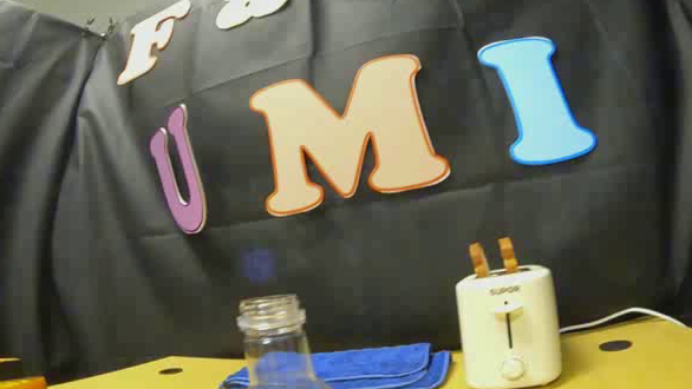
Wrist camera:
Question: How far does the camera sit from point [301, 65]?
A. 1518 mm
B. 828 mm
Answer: B

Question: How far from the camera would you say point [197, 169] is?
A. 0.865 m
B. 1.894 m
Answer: A

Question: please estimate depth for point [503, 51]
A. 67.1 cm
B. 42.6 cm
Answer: A

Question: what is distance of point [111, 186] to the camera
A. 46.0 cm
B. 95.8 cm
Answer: B

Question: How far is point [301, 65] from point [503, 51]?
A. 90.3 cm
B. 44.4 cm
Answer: B

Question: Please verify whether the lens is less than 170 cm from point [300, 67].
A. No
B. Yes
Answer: B

